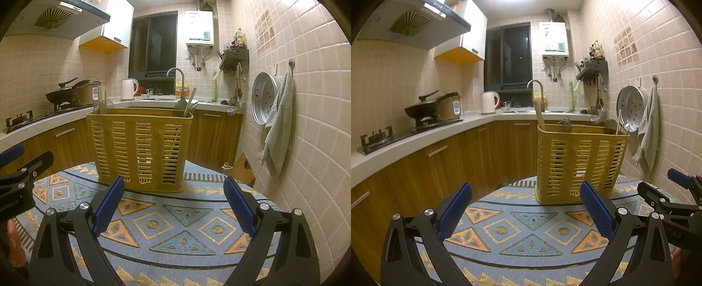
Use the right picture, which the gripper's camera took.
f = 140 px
From where this photo was taken, how far away is the kitchen counter at (416, 140)? Answer in millimeters. Roughly is fine.

407

distance from camera to the yellow slatted utensil basket at (579, 162)? Answer in millimeters. Roughly is fine.

224

Find the distance between the spot at pixel (589, 158) and the camera. Answer in millimeters. Roughly is fine.

220

What depth would a depth sensor at the camera report for the spot at pixel (564, 250)? Answer in millimeters. Roughly is fine.

149

Need the closer of the spot at pixel (479, 66) and the blue patterned cloth at (526, 233) to the camera.

blue patterned cloth at (526, 233)

Camera-to-spot at pixel (539, 181) range? Answer in millimeters. Roughly is fine.

249

i need the depth for the spot at pixel (497, 205)
Answer in millimeters. Roughly is fine.

248

